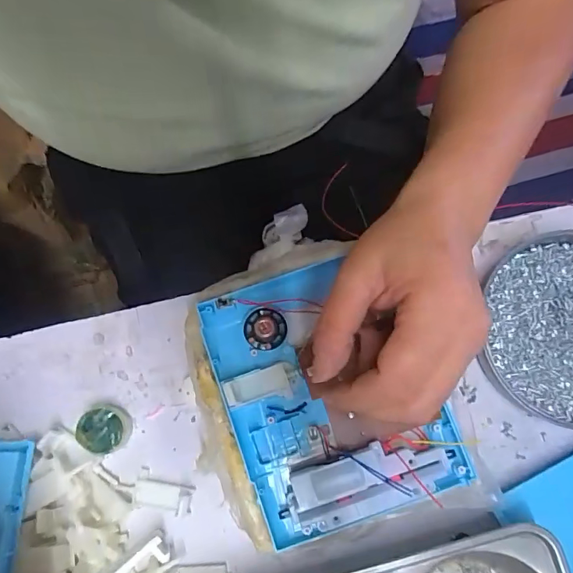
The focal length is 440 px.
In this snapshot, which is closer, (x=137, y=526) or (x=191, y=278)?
(x=137, y=526)

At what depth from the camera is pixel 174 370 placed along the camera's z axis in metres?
0.322

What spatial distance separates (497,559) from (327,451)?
0.133 m

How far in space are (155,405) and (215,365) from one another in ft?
0.227

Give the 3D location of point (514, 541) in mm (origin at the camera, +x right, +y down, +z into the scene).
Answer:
(135, 153, 243)

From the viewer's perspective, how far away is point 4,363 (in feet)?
1.063

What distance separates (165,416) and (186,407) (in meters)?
0.017

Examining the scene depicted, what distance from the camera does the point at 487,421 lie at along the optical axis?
1.004ft

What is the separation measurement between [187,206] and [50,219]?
0.333 m

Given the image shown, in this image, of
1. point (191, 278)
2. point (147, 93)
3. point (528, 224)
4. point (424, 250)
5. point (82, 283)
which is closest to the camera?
point (424, 250)

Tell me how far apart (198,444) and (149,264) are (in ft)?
0.649

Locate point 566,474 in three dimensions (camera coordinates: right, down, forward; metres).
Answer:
(0.197, 0.134, 0.294)

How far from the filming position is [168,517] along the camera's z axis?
28.8cm

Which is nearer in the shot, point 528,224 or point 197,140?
point 197,140

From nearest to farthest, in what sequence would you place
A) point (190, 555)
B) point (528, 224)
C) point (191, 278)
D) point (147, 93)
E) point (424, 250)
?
point (424, 250) < point (147, 93) < point (190, 555) < point (528, 224) < point (191, 278)

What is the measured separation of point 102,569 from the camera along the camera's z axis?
0.271 meters

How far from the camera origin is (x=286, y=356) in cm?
29.0

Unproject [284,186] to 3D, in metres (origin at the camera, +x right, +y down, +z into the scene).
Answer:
(-0.002, -0.091, 0.442)

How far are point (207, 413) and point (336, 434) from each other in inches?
3.30

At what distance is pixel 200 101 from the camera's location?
0.266m

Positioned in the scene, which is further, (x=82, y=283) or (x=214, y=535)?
(x=82, y=283)

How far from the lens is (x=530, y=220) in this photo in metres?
0.355

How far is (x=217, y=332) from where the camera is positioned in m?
0.288
